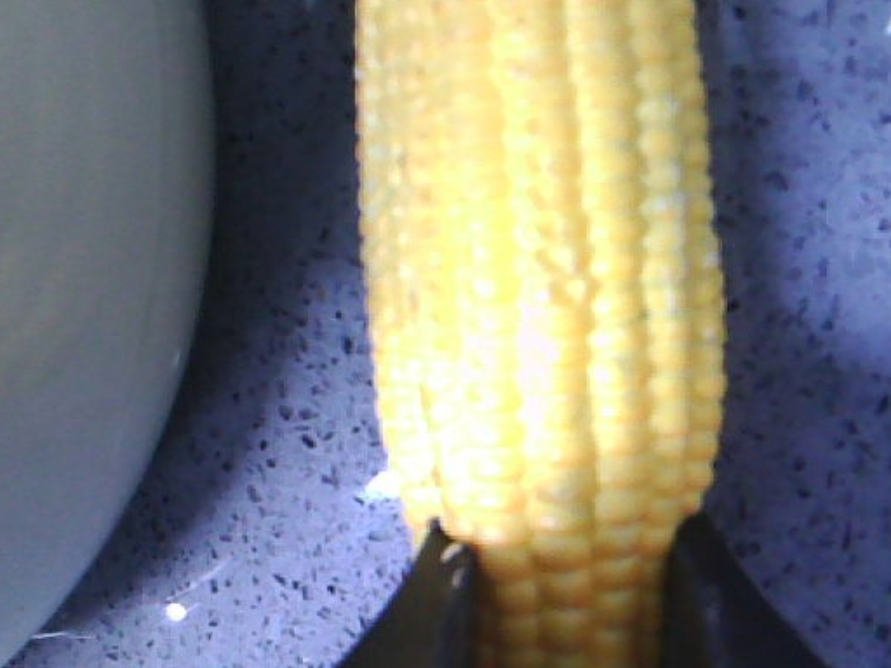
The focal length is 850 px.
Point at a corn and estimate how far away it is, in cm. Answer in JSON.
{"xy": [542, 260], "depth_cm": 9.1}
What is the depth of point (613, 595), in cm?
9.4
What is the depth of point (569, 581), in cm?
9.4
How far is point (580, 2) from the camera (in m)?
0.093
